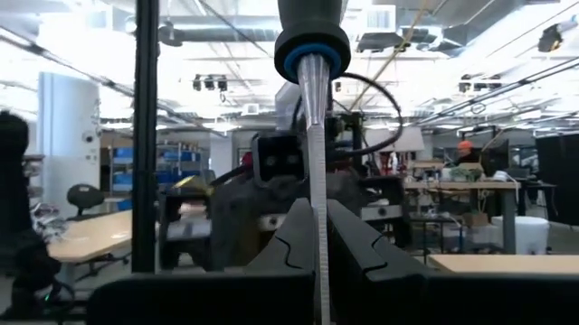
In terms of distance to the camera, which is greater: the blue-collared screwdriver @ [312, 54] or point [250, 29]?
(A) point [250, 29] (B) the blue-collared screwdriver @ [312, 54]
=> (A) point [250, 29]
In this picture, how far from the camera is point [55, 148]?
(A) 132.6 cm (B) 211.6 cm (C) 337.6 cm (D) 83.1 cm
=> (C) 337.6 cm
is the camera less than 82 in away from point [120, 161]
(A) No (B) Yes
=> (A) No
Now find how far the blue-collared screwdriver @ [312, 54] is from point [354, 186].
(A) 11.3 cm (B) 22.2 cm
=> (A) 11.3 cm
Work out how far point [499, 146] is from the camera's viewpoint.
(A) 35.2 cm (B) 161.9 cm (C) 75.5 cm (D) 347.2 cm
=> (D) 347.2 cm
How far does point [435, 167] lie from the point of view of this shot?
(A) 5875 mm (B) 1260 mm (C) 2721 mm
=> (C) 2721 mm
